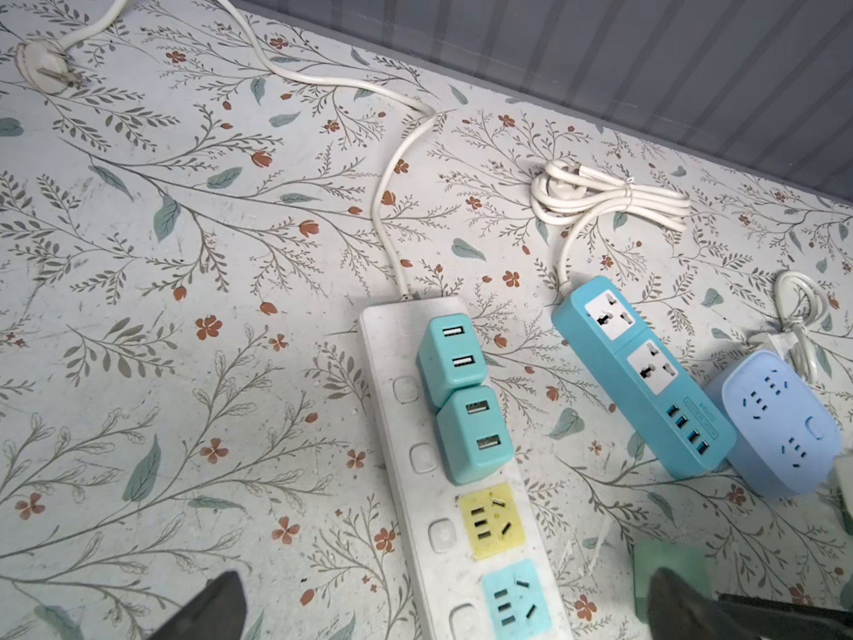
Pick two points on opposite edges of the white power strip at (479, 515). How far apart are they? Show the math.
Actual size ≈ 7.7 cm
Opposite edges: (403, 538), (528, 502)
Size in the image = √((528 - 403)² + (538 - 502)²) = 130 px
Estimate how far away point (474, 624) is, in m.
0.215
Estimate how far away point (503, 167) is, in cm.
41.0
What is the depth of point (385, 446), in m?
0.250
